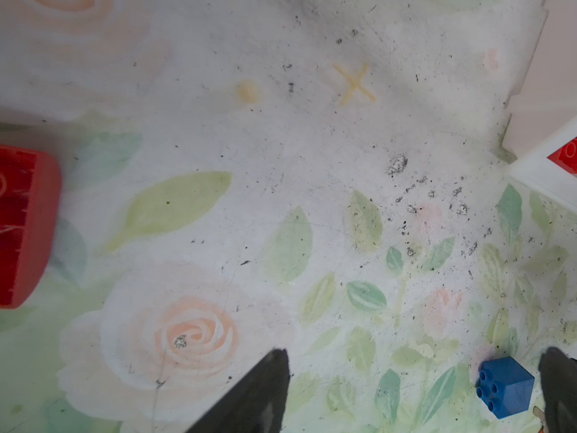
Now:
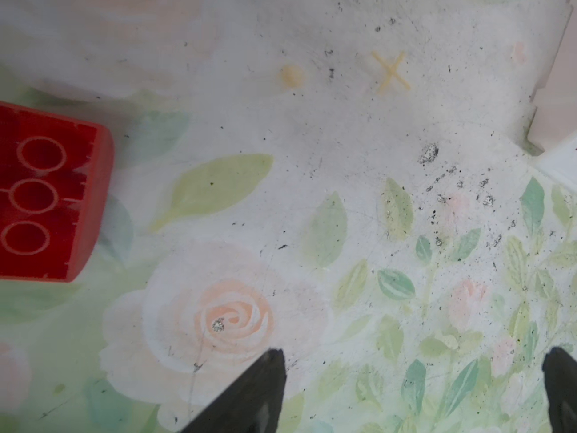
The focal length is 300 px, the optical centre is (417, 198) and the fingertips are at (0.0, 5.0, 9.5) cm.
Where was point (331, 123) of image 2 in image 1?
[292, 137]
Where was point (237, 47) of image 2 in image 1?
[189, 65]
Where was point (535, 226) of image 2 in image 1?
[513, 233]
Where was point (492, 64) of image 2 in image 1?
[463, 72]
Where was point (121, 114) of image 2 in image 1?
[68, 137]
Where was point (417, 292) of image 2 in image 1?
[388, 302]
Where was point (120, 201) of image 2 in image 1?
[72, 223]
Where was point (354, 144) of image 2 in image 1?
[318, 158]
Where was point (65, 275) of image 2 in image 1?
[10, 301]
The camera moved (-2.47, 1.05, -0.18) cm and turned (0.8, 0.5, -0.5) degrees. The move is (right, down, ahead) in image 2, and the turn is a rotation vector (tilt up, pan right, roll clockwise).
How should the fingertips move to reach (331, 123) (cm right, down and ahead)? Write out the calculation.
In image 1: (292, 137)
Lens distortion: small
With the camera's turn undone = (292, 137) rotated by (-0.8, -0.5, 0.5) degrees = (290, 140)
Shift in x = 290 - 331 = -41 px
Pixels from centre = 290 - 417 = -127 px
Depth = (focal length * move right - pixels from centre * move ahead) / shift = (300 * (-2.47) - (-127) * (-0.18)) / (-41) = (-741 - 22.86) / (-41) = -763.86 / (-41) = 18.6 cm
Right of the camera ~ -5.3 cm
Down from the camera ~ -4.4 cm
Offset = (right, down, depth) - fingertips = (-5.3, -4.4, 18.6) - (0.0, 5.0, 9.5) = (-5.3, -9.4, 9.1) cm
If I closed now, would that point be between the fingertips? no
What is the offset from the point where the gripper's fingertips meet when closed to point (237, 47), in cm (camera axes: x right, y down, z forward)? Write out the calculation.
In image 1: (189, 65)
Lens distortion: small
With the camera's turn undone = (189, 65) rotated by (-0.8, -0.5, 0.5) degrees = (187, 67)
Shift in x = 187 - 237 = -50 px
Pixels from centre = 187 - 417 = -230 px
Depth = (focal length * move right - pixels from centre * move ahead) / shift = (300 * (-2.47) - (-230) * (-0.18)) / (-50) = (-741 - 41.4) / (-50) = -782.4 / (-50) = 15.6 cm
Right of the camera ~ -9.4 cm
Down from the camera ~ -7.4 cm
Offset = (right, down, depth) - fingertips = (-9.4, -7.4, 15.6) - (0.0, 5.0, 9.5) = (-9.4, -12.4, 6.1) cm
If I closed now, would that point be between the fingertips? no
